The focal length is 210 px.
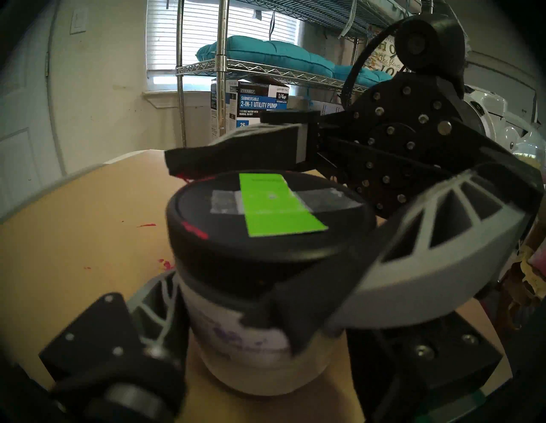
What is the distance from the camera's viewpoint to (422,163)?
9.5 cm

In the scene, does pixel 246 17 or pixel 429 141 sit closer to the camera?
pixel 429 141

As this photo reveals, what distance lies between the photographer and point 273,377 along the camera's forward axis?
0.220 ft

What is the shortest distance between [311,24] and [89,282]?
1.581m

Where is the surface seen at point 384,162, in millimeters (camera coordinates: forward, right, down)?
(107, 61, -26)

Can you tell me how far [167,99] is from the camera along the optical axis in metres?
0.855

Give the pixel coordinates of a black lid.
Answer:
[227,241]

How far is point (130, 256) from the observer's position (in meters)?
0.145

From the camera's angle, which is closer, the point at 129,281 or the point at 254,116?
the point at 129,281

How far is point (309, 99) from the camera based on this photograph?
51.02 inches

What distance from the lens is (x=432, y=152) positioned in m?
0.090

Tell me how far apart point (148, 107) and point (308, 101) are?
93.2cm

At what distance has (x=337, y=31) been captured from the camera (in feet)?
3.780

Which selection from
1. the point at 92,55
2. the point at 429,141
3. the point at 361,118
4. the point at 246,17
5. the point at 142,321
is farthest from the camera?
the point at 246,17

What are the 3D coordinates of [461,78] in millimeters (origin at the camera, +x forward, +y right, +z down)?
(93, 111, -77)

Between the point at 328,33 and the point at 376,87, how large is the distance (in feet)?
5.172

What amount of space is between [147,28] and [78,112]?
1.525 ft

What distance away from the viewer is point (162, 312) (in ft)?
0.239
